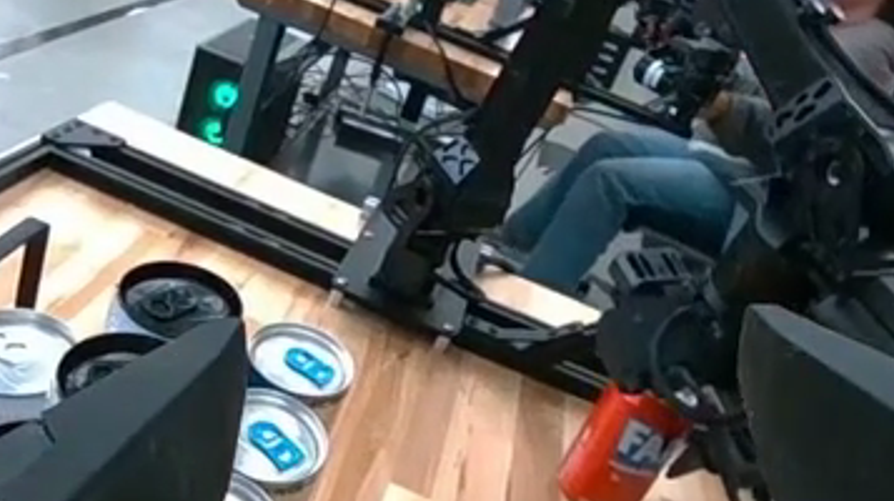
Moving sideways, through which edge could the blue pull-tab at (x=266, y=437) leave the frame only after the longer trip: left or right? Right.
Turned upside down, would this picture show the blue pull-tab on the gripper's right? Yes.
